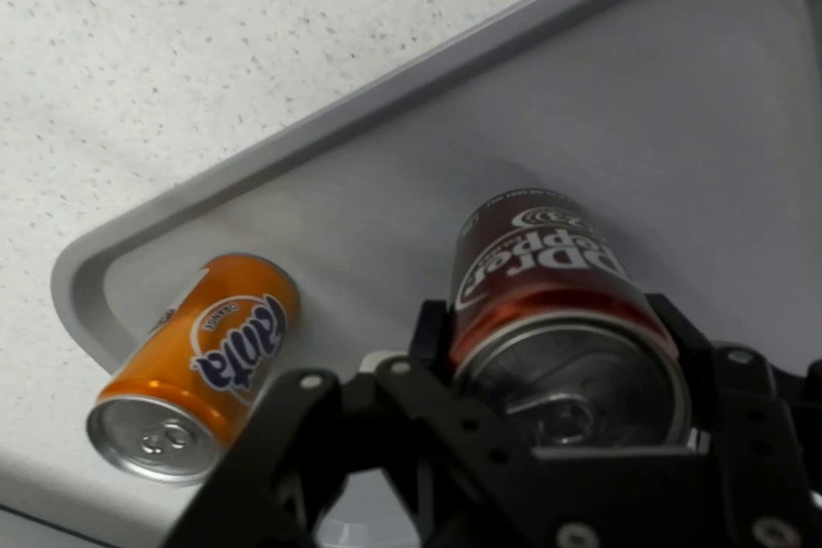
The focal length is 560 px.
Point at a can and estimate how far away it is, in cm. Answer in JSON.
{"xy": [165, 421], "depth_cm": 21.7}
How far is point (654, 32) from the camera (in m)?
0.222
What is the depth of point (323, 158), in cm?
26.2
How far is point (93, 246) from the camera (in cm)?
28.4
